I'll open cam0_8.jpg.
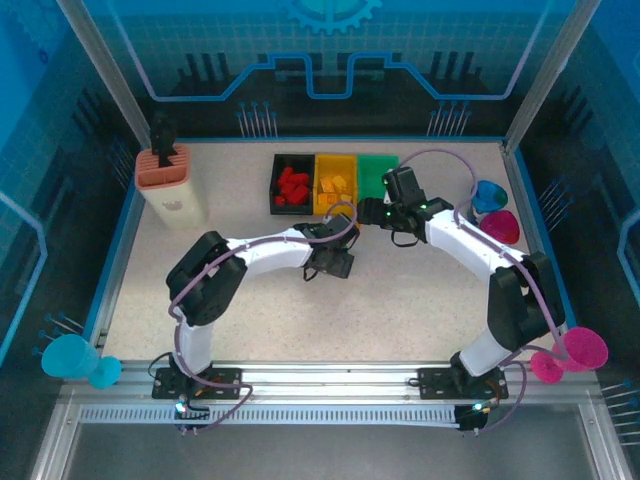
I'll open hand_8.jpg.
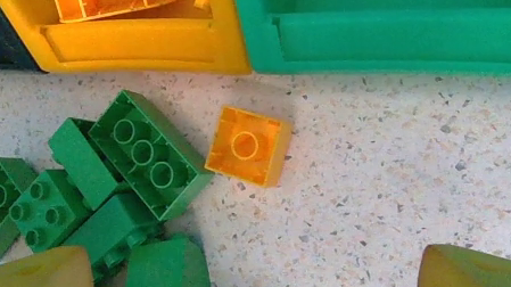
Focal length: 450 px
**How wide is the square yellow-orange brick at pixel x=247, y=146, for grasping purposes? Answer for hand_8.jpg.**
3.4 cm

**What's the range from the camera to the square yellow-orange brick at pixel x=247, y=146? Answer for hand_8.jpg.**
20.9 cm

